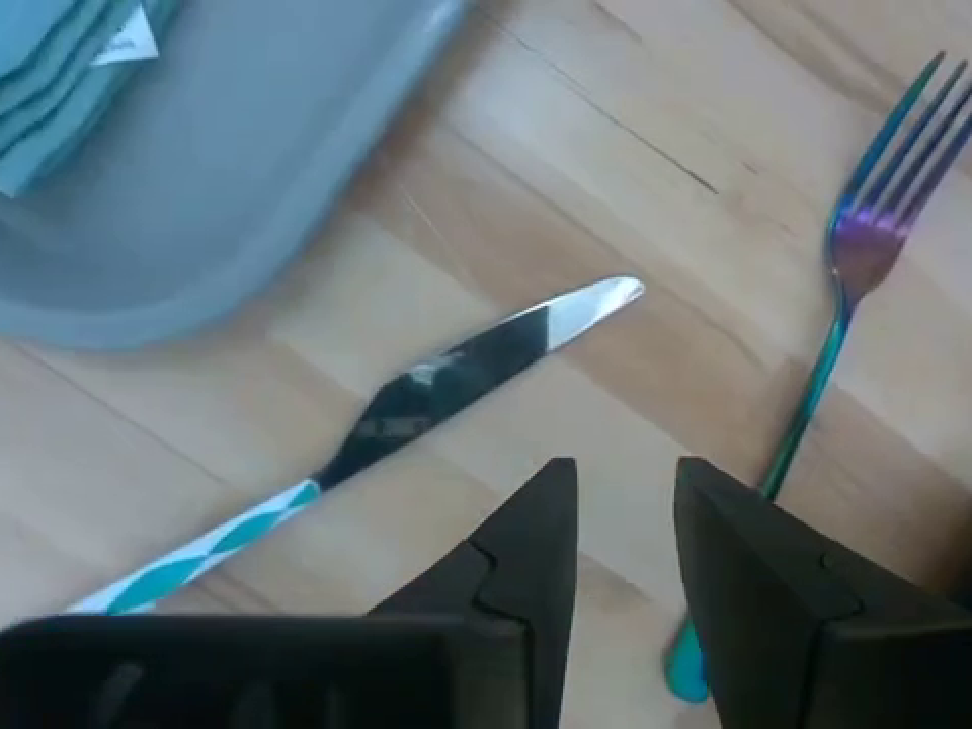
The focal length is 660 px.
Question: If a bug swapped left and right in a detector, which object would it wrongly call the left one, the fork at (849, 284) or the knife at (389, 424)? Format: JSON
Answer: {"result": "the fork"}

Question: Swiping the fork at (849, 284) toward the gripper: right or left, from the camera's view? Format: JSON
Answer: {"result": "left"}

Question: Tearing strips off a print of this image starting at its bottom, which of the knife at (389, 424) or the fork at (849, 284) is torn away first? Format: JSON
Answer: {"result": "the knife"}

